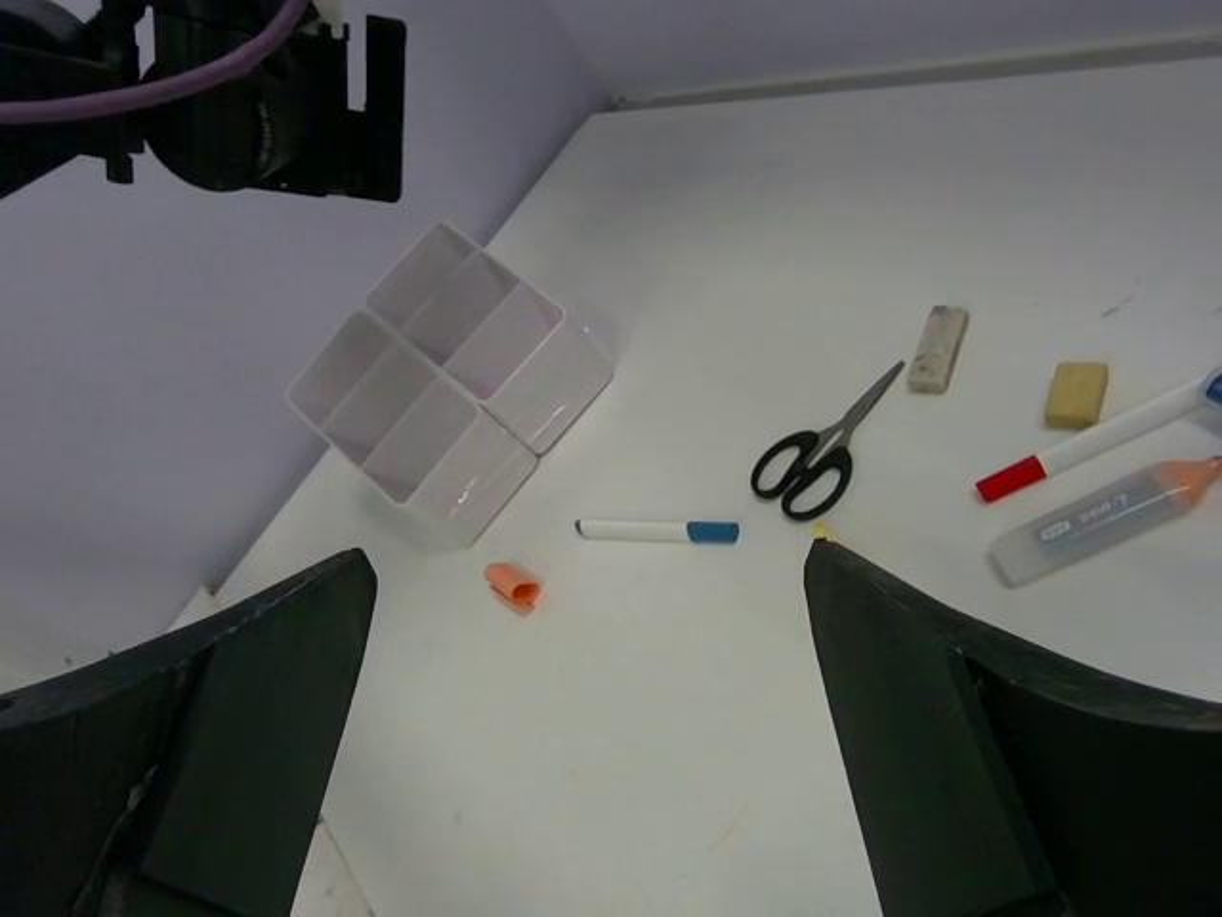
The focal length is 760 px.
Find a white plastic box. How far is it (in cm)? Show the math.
Position in the image: (520, 354)
Endpoints: (454, 379), (531, 289)
Span in the image = sqrt((531 - 454)**2 + (379 - 289)**2) = 118 px
Physical span ~ 8.9 cm
Distance from the camera = focal length * physical span / span in the image = 760 * 8.9 / 118 = 57.3 cm
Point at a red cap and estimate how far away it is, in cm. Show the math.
Position in the image: (1024, 472)
Endpoints: (980, 495), (1041, 464)
Span in the image = sqrt((1041 - 980)**2 + (495 - 464)**2) = 68 px
Physical span ~ 3.1 cm
Distance from the camera = focal length * physical span / span in the image = 760 * 3.1 / 68 = 34.6 cm
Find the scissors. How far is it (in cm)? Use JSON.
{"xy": [825, 453], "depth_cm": 43.4}
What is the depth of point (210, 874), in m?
0.09
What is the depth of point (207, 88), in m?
0.31
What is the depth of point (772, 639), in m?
0.39
